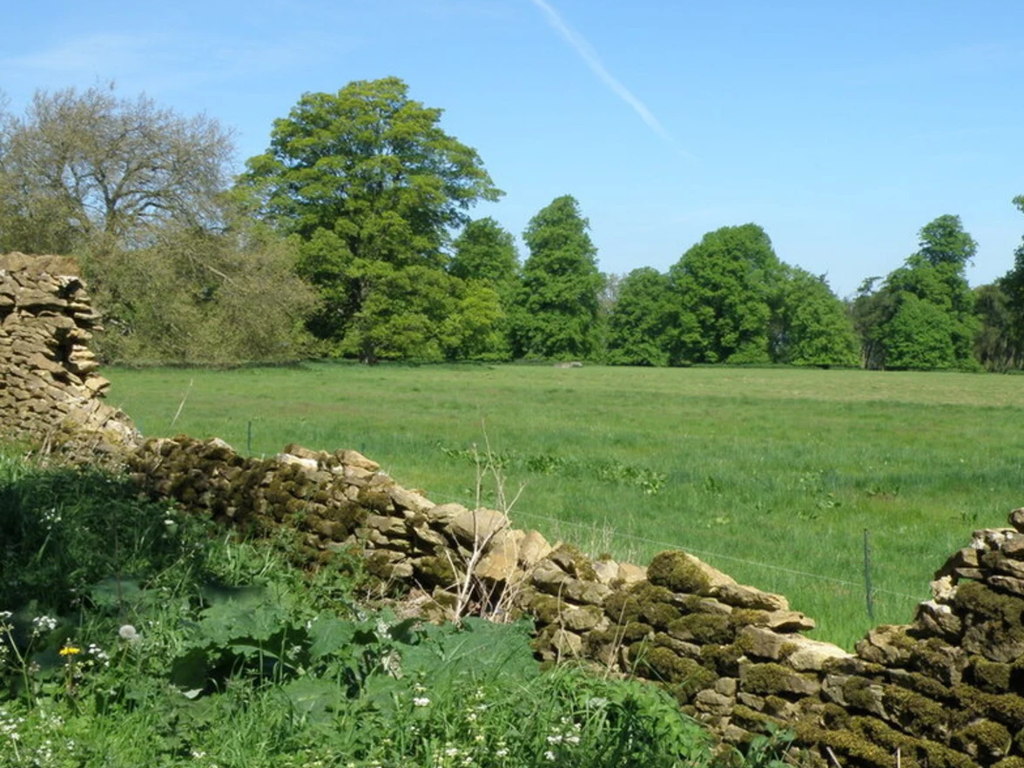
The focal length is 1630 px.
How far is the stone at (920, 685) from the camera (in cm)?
442.0
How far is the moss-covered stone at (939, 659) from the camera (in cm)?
438.0
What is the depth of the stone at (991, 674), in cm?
425.0
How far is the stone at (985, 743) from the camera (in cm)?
483.0
